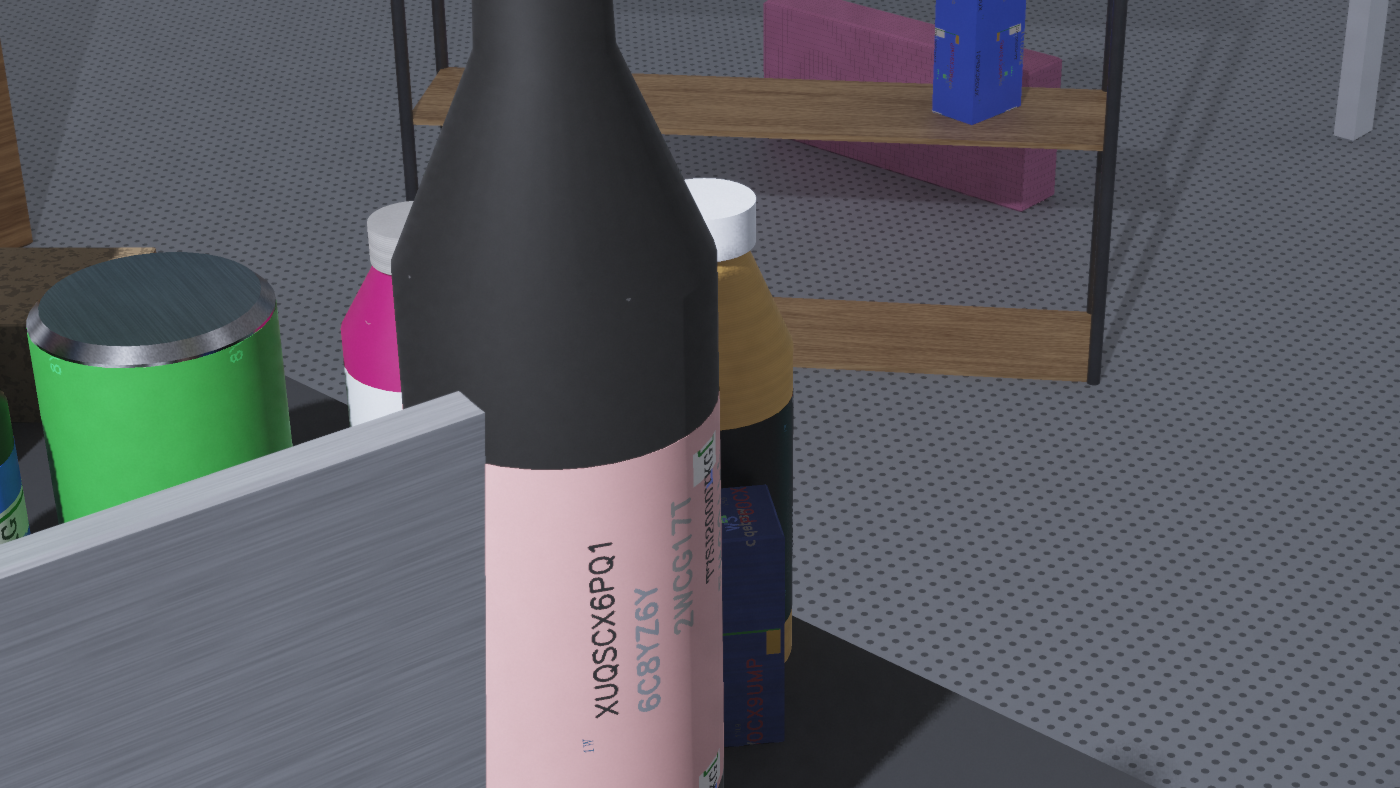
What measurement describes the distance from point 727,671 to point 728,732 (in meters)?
0.02

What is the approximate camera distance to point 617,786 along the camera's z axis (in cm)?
57.5

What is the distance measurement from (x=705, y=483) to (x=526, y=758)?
8.1 cm

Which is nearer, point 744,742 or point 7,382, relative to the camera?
point 744,742

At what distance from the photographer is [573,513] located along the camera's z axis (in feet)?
1.76

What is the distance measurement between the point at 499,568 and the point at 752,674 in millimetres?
149

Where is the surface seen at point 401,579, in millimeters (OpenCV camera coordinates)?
(-52, 33, 412)

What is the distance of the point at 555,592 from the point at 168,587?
0.17 metres

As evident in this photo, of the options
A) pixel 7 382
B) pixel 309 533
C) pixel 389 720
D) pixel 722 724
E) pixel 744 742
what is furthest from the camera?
pixel 7 382

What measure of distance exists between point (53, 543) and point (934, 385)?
2.41 m

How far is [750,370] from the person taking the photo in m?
0.67

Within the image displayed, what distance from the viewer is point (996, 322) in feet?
9.44

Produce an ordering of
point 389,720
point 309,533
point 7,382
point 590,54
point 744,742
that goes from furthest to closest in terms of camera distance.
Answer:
point 7,382 > point 744,742 > point 590,54 > point 389,720 > point 309,533

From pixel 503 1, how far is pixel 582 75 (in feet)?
0.08

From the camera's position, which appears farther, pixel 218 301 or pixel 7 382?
pixel 7 382

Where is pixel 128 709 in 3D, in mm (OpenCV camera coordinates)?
(-94, 52, 388)

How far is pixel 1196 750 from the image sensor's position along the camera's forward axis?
211.6 cm

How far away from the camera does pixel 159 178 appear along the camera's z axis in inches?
131.52

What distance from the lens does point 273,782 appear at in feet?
1.37

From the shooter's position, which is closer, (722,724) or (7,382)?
(722,724)

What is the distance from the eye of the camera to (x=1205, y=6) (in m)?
3.94

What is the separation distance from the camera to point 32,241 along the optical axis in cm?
314.0

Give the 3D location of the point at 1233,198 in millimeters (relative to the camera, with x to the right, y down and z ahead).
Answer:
(730, -268, 3220)
